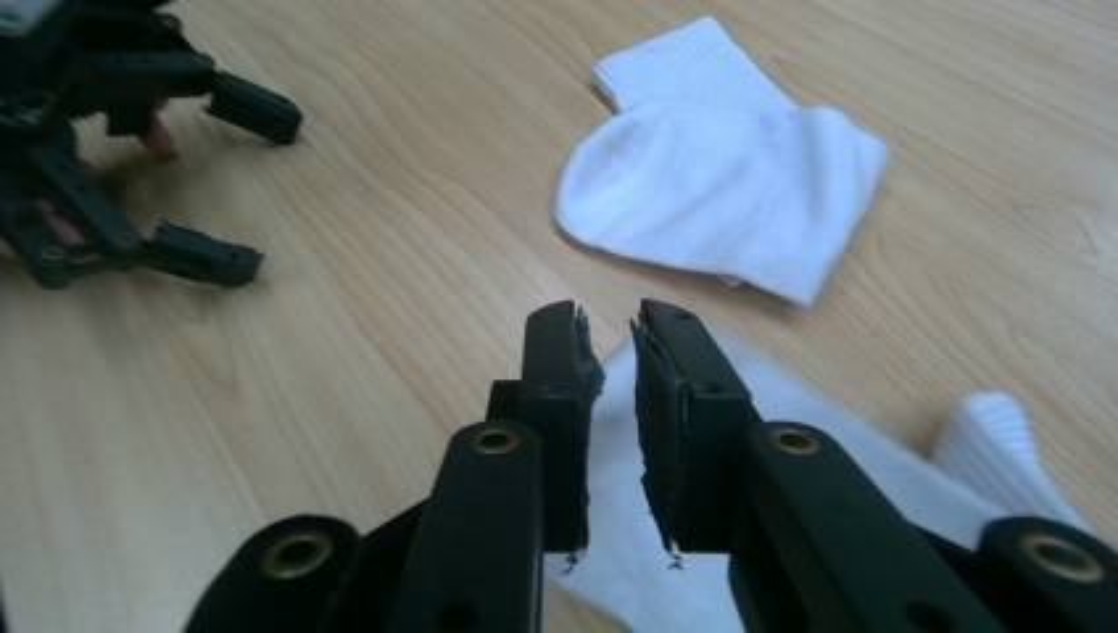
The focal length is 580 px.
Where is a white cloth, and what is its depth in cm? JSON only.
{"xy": [721, 180], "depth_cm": 23.8}
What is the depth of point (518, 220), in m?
0.25
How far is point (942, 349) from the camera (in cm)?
20.2
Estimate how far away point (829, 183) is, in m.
0.22
